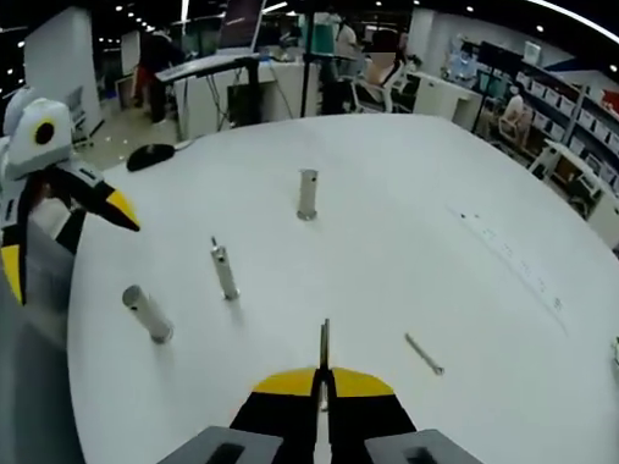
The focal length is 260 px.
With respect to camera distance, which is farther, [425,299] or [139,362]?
[425,299]

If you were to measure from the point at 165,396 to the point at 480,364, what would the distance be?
0.300 metres

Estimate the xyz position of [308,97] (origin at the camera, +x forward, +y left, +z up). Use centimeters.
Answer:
(196.2, 1.7, 113.2)

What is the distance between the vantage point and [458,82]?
312.5 cm

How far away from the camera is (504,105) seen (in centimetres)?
270.1

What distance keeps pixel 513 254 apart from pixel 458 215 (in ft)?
0.380

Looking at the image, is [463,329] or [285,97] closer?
[463,329]

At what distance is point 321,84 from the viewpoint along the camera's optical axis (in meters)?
2.063

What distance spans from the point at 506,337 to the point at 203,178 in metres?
0.496

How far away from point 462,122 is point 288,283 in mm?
3773

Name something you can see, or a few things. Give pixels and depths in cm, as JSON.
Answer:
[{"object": "loose cotter pin", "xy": [423, 353], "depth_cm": 20.6}]

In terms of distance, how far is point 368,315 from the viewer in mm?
238

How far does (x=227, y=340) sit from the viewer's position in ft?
0.691

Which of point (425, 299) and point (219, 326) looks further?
point (425, 299)

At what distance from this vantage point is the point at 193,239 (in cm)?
30.2

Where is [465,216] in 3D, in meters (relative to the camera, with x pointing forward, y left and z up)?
(0.377, -0.260, 0.031)

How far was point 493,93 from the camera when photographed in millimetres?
2553

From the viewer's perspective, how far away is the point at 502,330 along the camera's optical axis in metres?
0.223
